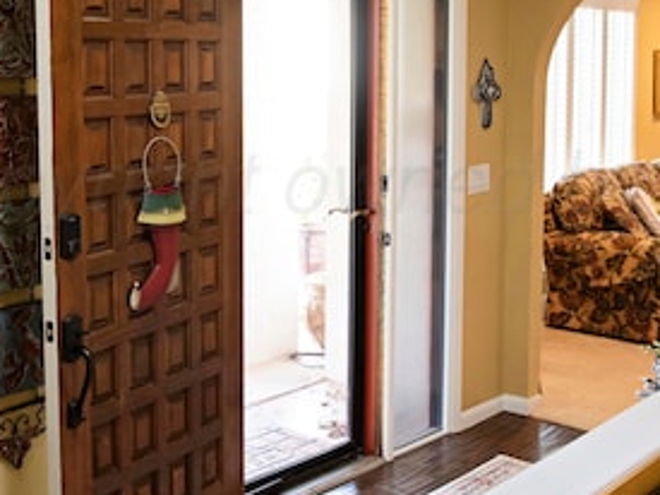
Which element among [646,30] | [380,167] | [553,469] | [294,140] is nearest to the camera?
[553,469]

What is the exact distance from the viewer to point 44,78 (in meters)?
2.69

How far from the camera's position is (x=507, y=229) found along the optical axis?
5088mm

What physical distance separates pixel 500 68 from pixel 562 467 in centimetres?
305

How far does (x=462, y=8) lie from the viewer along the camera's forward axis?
15.1 feet

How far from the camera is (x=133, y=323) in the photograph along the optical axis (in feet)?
10.2

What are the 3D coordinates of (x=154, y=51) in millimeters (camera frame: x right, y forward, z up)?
(-514, 3061, 574)

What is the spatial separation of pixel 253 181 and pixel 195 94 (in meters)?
2.73

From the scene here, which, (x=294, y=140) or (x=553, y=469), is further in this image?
(x=294, y=140)

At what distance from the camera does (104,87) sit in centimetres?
291

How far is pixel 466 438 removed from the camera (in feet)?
15.9

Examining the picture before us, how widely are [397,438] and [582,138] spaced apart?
4.06 meters

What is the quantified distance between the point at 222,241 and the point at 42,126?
0.86 meters

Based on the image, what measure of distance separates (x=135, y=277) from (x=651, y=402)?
4.75ft

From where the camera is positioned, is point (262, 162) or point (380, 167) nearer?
point (380, 167)

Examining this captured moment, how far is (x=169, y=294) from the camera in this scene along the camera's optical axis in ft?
10.7

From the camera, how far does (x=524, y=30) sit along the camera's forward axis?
16.1 feet

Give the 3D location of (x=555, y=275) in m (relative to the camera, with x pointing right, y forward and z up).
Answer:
(1.39, 6.77, -0.17)

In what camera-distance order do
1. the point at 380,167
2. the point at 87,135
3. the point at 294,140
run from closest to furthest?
the point at 87,135 < the point at 380,167 < the point at 294,140

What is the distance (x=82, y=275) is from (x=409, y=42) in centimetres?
203

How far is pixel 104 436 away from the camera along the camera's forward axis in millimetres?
3063

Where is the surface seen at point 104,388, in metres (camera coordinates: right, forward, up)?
(-0.65, 3.04, -0.40)

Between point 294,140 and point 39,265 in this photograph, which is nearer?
point 39,265
